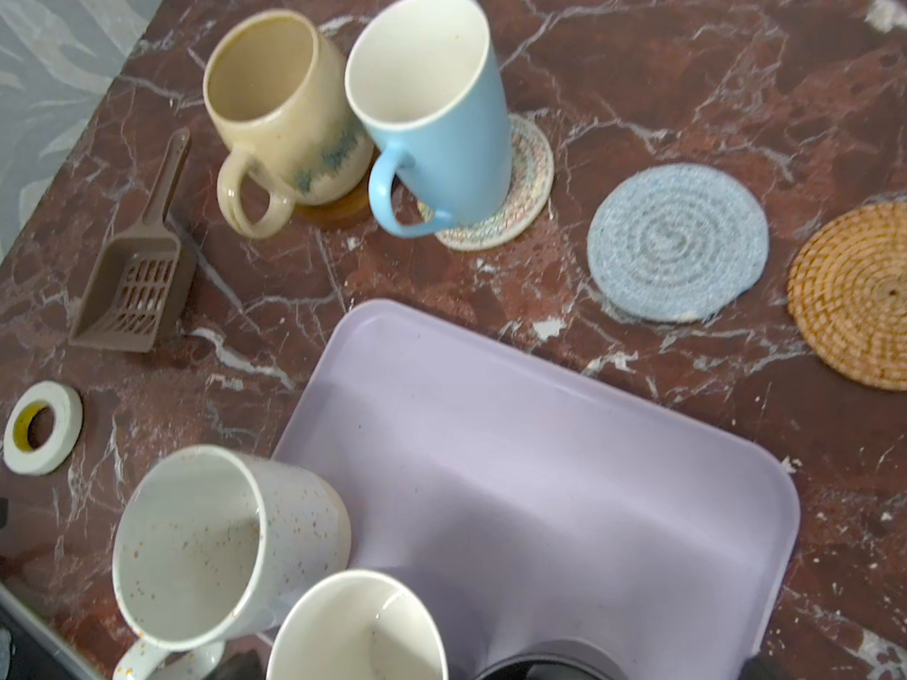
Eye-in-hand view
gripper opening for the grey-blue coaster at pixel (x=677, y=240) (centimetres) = 10.9
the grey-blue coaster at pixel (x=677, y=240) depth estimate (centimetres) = 30.6
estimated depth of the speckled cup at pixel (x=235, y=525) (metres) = 0.313
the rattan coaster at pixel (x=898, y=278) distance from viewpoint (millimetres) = 270
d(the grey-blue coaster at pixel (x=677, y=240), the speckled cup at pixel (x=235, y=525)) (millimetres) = 334
